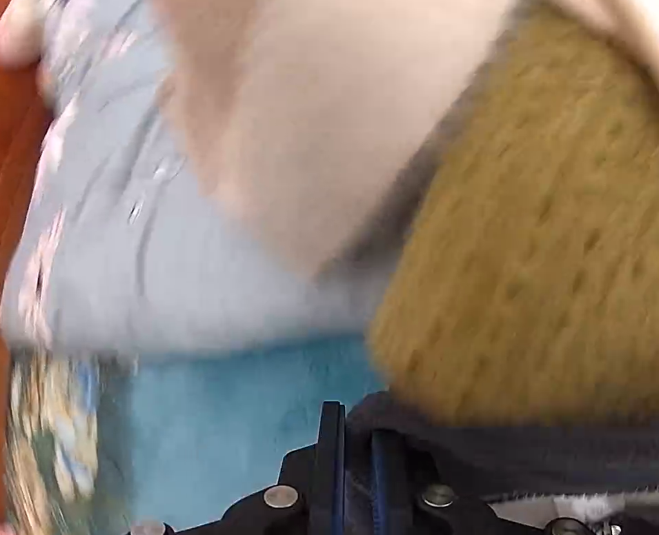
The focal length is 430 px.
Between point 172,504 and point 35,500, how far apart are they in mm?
400

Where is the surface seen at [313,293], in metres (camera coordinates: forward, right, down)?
(0.201, -0.008, 0.012)

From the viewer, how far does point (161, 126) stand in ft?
1.123

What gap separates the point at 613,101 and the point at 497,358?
0.190 feet

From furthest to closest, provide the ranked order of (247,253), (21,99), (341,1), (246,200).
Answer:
(21,99), (247,253), (246,200), (341,1)

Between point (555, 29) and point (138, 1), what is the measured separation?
1.809 ft

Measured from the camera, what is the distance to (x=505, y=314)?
0.256 feet

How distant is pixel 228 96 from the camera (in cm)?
11.2

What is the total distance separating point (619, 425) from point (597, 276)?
0.120 ft

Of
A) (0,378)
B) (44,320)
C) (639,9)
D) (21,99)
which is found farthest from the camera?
(21,99)

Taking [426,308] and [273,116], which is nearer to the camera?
[426,308]

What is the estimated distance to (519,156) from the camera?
7.8 cm

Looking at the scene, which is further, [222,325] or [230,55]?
[222,325]

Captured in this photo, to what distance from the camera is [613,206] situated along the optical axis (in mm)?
67

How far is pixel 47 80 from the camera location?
2.426ft

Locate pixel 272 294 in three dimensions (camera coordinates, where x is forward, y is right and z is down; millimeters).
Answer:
(217, -29, 13)

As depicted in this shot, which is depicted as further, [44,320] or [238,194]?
[44,320]

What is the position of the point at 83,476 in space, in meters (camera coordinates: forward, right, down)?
(0.384, -0.287, 0.230)

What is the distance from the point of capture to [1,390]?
23.88 inches

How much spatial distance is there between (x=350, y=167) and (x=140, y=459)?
13.16 inches

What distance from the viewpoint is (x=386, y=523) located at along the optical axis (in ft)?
0.231

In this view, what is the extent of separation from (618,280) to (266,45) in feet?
0.312

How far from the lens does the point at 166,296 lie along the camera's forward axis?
0.867ft
